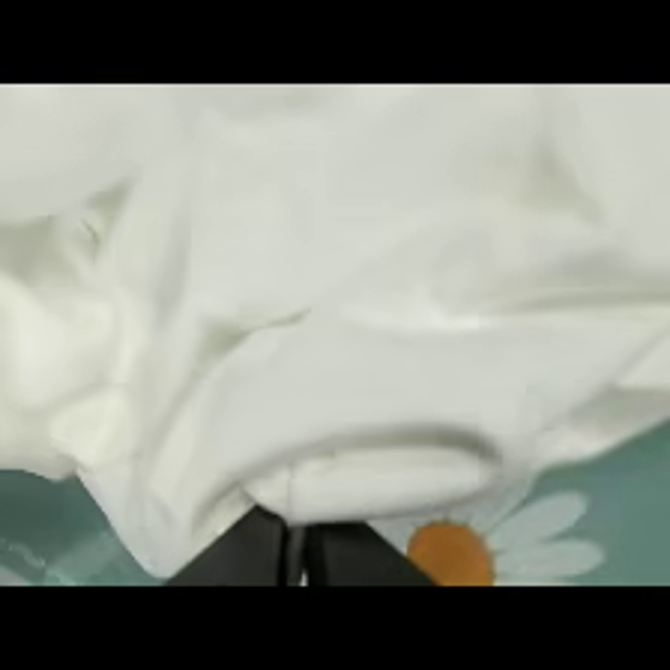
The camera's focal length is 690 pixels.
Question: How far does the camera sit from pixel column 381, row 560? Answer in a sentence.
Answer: The depth is 14.2 centimeters.

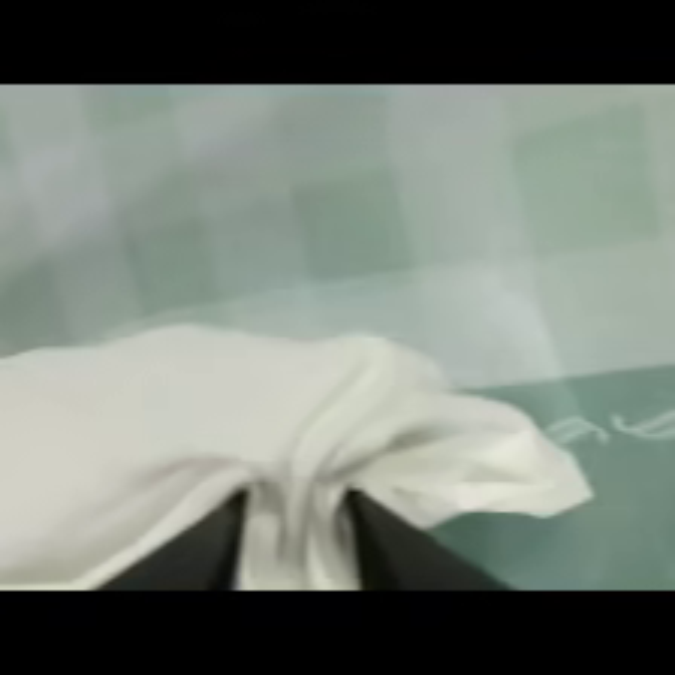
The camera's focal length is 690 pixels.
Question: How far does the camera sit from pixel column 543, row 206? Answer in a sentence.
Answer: The depth is 24.8 centimeters.

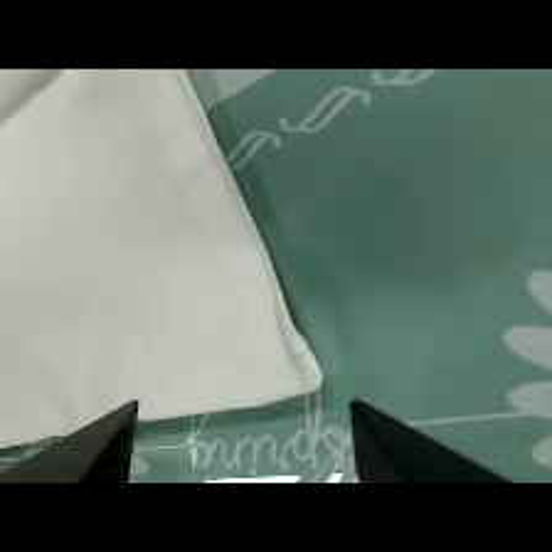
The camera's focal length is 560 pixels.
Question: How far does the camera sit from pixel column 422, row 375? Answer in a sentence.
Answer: The depth is 21.5 centimeters.

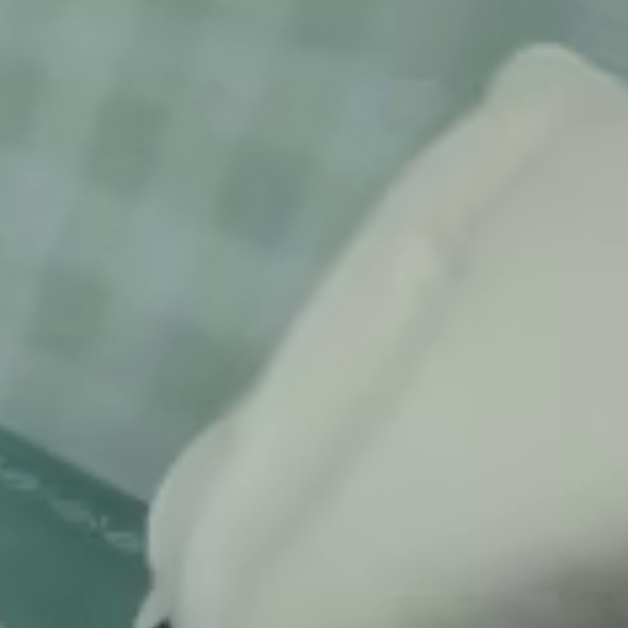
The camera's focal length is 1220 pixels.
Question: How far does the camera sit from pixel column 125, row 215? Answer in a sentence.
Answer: The depth is 57.7 centimeters.

